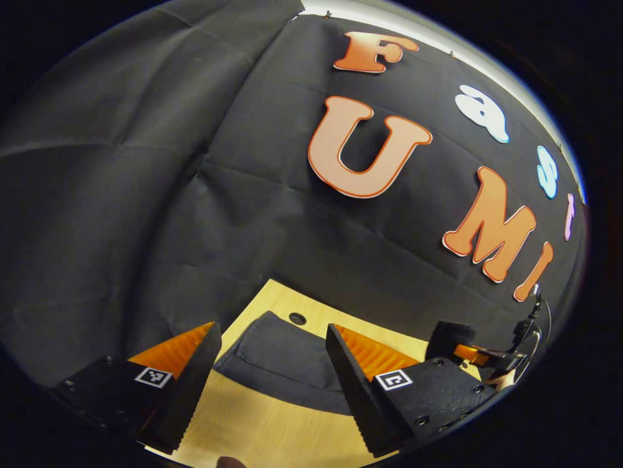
Does the jeans @ (276, 357) lie beyond 20cm of the camera?
a) Yes b) No
=> a) Yes
I need to know which is nearer the camera, pixel (370, 179) or pixel (136, 127).
a) pixel (370, 179) b) pixel (136, 127)
=> b) pixel (136, 127)
the depth at pixel (230, 127)?
a) 108.5cm b) 50.7cm c) 232.1cm
=> b) 50.7cm
